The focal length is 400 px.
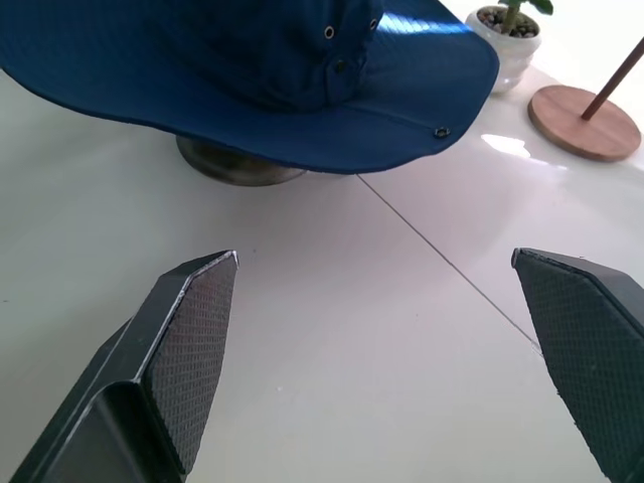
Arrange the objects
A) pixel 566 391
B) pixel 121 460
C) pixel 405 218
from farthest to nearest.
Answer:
pixel 405 218 → pixel 566 391 → pixel 121 460

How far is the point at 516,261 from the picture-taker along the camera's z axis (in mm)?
103

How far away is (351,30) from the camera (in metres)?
0.258

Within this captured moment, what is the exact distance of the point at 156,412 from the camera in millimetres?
59

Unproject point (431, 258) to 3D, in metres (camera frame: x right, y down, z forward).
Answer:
(0.099, 0.015, 0.345)

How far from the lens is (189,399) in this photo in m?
0.069

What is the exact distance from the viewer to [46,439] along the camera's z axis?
0.168 feet

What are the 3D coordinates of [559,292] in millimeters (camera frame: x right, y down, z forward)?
(51, 11, 83)

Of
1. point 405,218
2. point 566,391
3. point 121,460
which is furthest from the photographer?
point 405,218

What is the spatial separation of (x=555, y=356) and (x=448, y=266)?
0.874 feet

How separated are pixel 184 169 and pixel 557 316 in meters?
0.343

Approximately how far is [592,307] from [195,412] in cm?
7.5

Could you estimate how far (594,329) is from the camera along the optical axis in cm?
7.1

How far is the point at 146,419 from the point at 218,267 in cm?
3.6

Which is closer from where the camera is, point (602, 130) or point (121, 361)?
point (121, 361)

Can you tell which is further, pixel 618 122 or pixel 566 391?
pixel 618 122

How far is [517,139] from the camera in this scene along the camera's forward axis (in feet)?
1.551

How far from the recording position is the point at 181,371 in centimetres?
6.7

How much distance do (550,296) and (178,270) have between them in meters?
0.081

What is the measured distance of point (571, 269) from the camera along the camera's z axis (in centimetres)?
8.0

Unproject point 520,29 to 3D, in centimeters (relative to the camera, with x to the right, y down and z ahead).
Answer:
(25.5, -26.4, 49.1)

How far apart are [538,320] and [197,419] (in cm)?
7.7

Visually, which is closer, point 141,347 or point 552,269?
point 141,347
